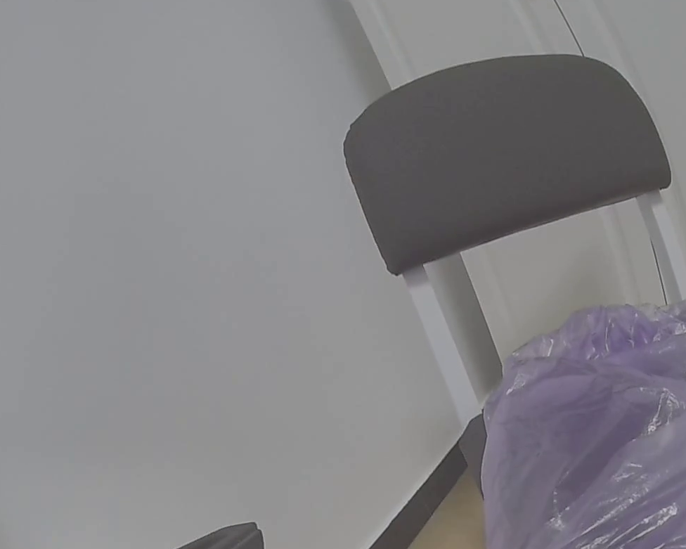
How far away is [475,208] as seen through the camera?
1.155 feet

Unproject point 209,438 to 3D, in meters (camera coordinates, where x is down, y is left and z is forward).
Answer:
(0.263, 0.235, 0.569)

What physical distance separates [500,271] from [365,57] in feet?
3.028

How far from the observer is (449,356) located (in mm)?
363

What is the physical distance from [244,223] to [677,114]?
0.814 m

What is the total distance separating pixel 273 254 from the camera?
770 millimetres

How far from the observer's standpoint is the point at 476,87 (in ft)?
1.226

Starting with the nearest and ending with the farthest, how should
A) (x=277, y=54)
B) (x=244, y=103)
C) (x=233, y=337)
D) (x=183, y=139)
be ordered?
(x=233, y=337) → (x=183, y=139) → (x=244, y=103) → (x=277, y=54)

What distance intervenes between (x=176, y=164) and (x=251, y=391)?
0.449 m

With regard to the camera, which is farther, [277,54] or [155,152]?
[277,54]

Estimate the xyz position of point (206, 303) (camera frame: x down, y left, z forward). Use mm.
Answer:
(45, 244, 652)

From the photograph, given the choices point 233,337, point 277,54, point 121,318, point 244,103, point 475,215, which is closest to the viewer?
point 475,215

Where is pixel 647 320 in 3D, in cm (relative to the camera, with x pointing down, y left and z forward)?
(2.8, -25.2, 23.6)

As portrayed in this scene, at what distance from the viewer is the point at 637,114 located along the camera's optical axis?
0.351 metres

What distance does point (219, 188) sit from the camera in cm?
73.8

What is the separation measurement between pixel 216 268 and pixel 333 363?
0.306m

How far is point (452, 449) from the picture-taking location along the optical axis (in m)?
0.890

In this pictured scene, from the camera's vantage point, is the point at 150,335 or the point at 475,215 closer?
the point at 475,215

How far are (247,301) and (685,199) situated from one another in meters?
0.813

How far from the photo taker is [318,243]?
0.852 metres

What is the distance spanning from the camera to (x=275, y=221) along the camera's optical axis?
79.9 centimetres

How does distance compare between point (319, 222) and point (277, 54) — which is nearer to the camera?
point (319, 222)

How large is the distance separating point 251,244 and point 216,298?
13.7 centimetres
